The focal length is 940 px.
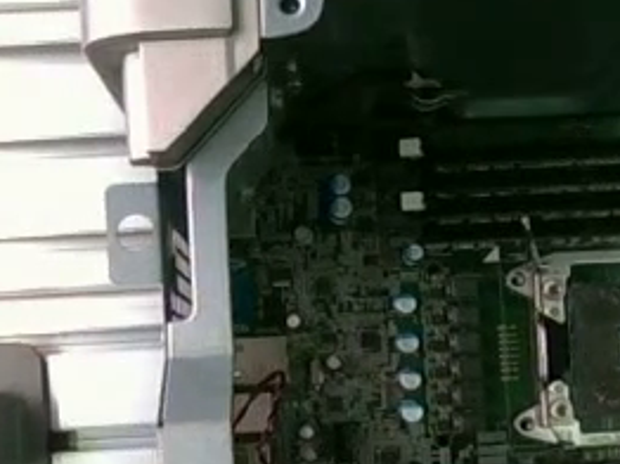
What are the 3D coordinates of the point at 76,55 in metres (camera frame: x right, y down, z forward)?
(-0.096, -0.071, 0.401)

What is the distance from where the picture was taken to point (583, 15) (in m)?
0.262

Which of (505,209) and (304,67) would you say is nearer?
(304,67)

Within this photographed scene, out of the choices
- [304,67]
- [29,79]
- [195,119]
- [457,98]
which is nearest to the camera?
[195,119]

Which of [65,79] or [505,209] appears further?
[65,79]

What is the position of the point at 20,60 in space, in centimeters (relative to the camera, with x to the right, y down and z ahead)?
(-11.9, -6.9, 40.0)

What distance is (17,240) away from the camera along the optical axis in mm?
387

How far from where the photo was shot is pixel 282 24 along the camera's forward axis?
226 millimetres

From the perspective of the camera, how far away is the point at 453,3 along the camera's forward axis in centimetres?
24.6

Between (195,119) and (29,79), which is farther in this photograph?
(29,79)

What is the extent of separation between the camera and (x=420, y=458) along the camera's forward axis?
1.156 feet

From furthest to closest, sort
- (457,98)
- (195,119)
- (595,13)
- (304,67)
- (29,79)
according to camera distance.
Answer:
(29,79), (457,98), (304,67), (595,13), (195,119)

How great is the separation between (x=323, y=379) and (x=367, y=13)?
0.507 ft

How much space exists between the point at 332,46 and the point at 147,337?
0.507 ft

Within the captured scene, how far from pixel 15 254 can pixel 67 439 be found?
0.256 feet

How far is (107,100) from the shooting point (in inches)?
15.66

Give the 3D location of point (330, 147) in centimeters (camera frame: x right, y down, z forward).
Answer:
(0.8, -3.1, 37.1)

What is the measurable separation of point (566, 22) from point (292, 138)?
5.17 inches

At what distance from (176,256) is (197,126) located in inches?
1.23

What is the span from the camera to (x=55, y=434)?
0.374 m

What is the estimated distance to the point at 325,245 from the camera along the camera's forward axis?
14.44 inches

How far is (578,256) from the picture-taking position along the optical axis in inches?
14.36

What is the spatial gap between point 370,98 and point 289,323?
0.281ft
